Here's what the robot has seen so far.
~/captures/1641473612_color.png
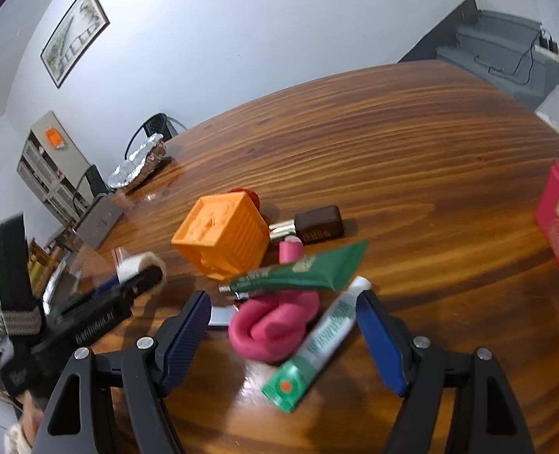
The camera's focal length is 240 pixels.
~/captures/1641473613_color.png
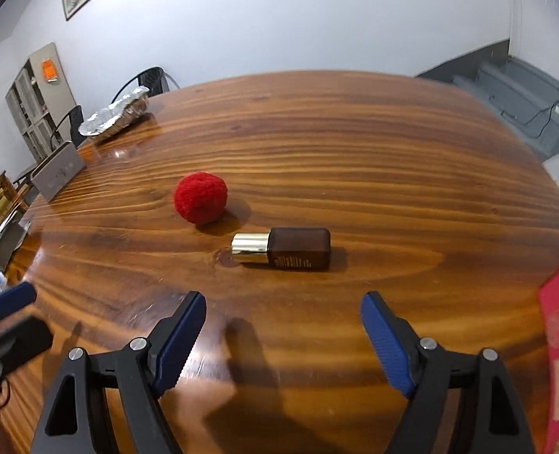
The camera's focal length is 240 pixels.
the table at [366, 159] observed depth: 21.8 cm
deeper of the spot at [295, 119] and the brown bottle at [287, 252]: the spot at [295, 119]
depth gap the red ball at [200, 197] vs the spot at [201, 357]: 4.2 cm
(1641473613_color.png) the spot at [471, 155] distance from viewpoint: 21.2 cm
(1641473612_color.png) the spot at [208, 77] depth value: 155.2 cm
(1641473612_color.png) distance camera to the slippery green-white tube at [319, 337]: 13.1 cm
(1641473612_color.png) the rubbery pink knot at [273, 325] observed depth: 13.4 cm
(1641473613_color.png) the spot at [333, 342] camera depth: 11.7 cm
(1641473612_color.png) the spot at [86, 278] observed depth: 33.6 cm
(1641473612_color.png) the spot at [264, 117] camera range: 44.9 cm
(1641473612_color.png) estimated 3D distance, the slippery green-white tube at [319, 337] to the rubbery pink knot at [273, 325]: 2.8 cm
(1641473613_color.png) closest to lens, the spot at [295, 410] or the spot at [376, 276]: the spot at [295, 410]
